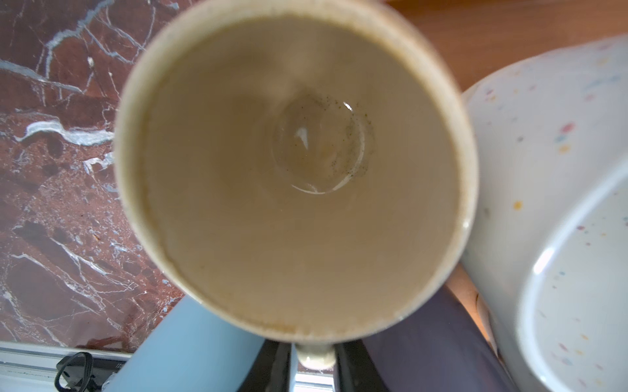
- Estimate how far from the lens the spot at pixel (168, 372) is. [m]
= 0.088
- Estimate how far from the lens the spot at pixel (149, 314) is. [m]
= 0.223
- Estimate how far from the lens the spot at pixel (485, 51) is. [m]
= 0.107
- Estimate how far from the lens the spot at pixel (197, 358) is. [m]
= 0.090
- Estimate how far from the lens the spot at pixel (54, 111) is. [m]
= 0.154
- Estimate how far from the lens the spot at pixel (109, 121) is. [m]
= 0.151
